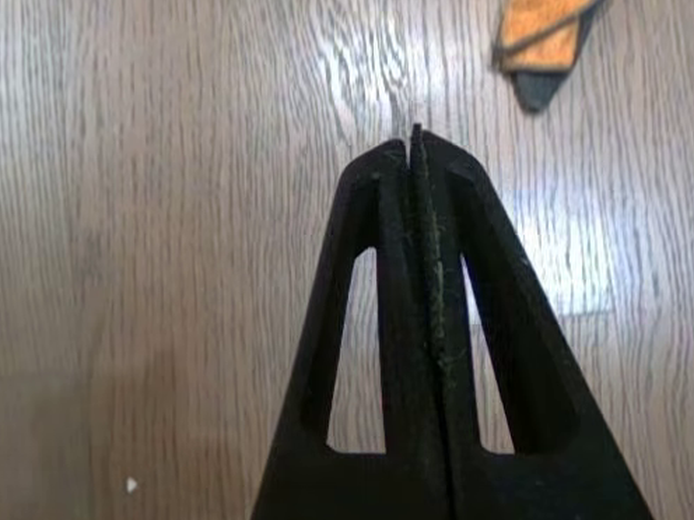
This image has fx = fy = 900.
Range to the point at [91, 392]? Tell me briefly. 63.3 centimetres from the camera.
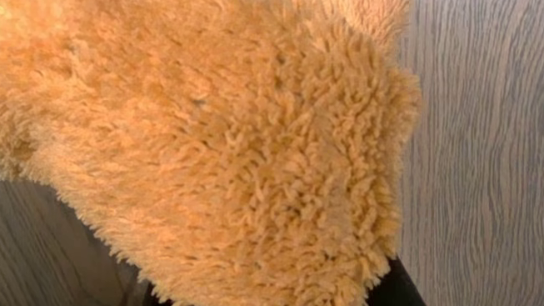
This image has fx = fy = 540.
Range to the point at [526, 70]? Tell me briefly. 46.9 centimetres from the camera.
